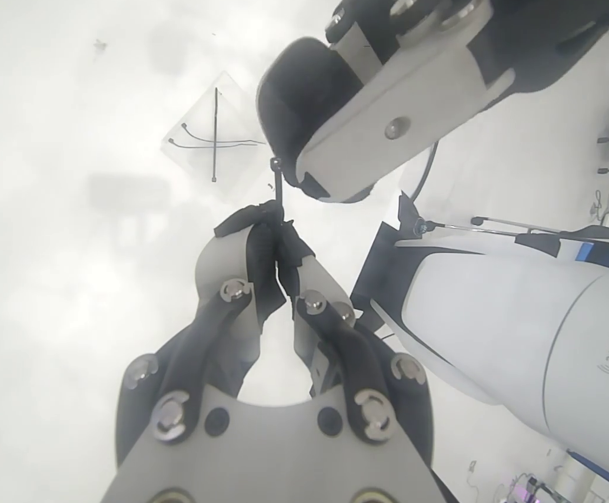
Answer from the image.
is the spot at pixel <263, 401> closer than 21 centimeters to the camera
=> No
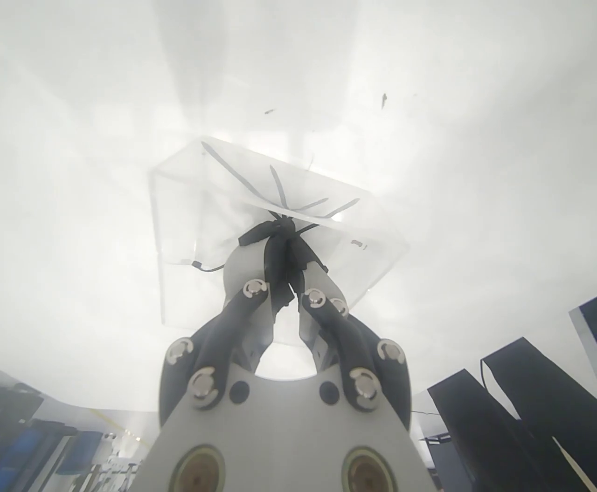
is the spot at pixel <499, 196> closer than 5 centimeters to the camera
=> No
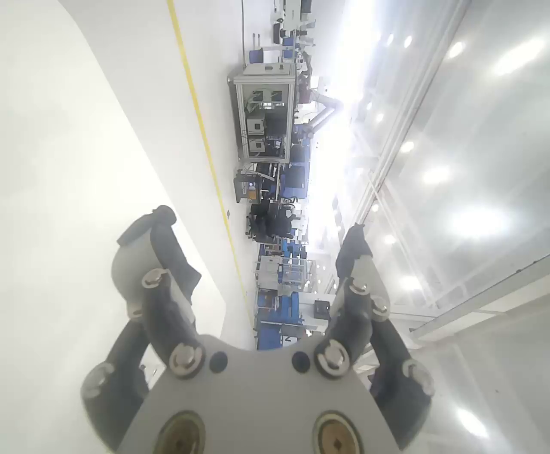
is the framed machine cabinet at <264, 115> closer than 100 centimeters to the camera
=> No
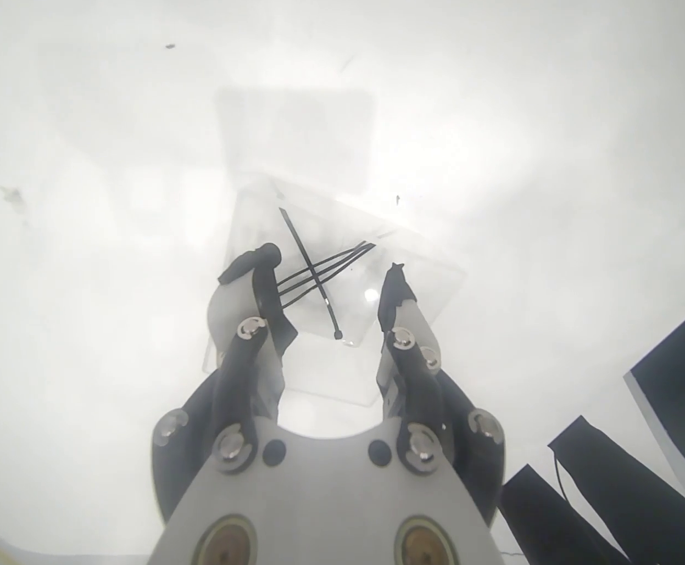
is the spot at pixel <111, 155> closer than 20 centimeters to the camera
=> Yes
